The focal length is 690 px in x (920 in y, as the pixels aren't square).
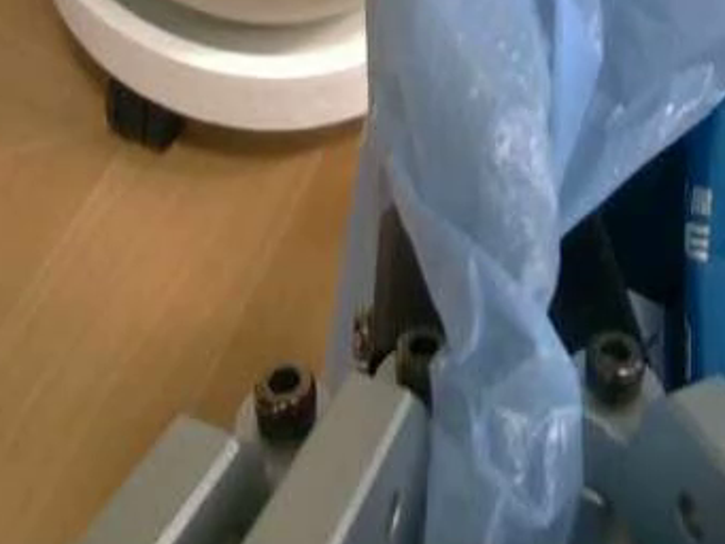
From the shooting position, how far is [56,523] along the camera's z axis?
1.542ft

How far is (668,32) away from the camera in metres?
0.108

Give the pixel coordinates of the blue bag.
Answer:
[494, 205]

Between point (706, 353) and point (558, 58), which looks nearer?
point (558, 58)

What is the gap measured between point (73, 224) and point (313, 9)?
23.6 centimetres

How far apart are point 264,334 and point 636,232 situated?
373 millimetres

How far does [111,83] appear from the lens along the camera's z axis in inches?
22.03

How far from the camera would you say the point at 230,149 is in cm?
57.9

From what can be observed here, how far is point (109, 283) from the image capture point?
531 mm

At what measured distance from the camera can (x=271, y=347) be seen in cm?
51.8

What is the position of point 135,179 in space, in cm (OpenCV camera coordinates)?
(-18.1, -5.7, 56.4)

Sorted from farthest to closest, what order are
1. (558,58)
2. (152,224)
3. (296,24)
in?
(152,224) > (296,24) > (558,58)

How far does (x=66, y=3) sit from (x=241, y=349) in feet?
0.754

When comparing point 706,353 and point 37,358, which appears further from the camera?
point 37,358

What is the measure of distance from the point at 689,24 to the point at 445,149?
5.0cm

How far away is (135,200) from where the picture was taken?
0.558 meters

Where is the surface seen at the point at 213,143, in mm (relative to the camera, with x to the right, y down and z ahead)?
(-123, -81, 580)

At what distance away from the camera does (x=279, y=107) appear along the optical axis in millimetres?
493
